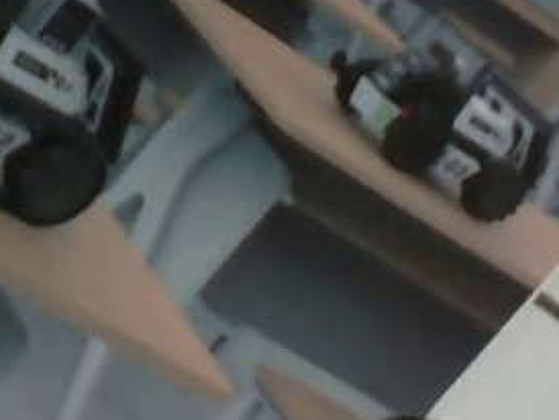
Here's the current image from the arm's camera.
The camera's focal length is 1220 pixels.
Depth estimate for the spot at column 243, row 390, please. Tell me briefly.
The spot at column 243, row 390 lies at roughly 8.1 in from the camera.
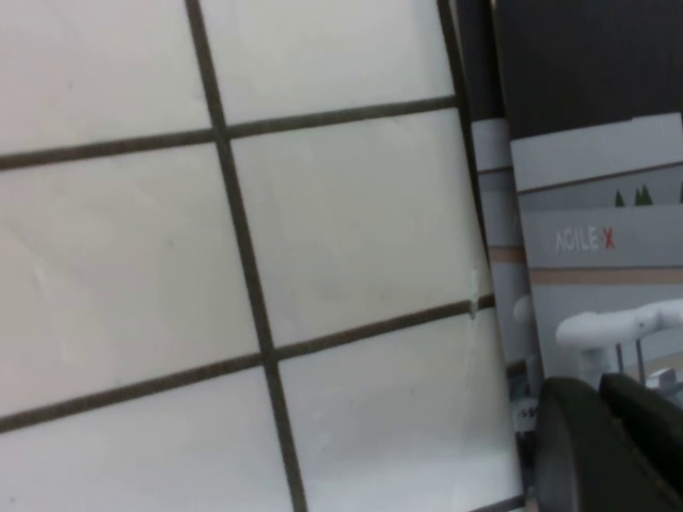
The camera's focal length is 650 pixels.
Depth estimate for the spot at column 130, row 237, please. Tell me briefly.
The spot at column 130, row 237 lies at roughly 4.5 in from the camera.
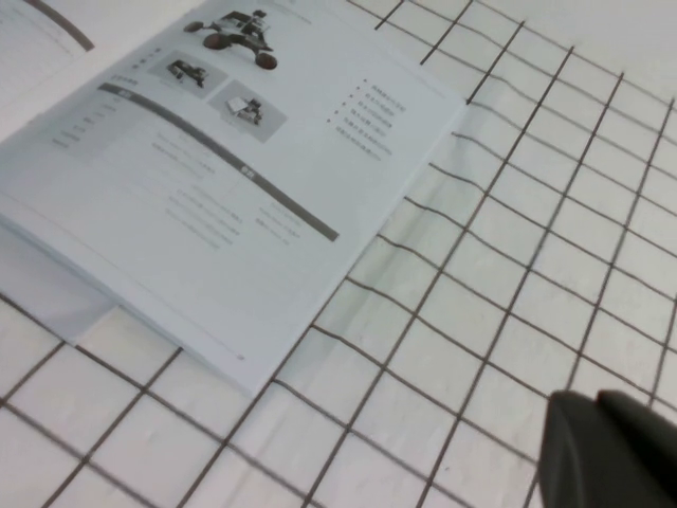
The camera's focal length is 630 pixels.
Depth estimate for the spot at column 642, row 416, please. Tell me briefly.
The spot at column 642, row 416 lies at roughly 4.0 in from the camera.
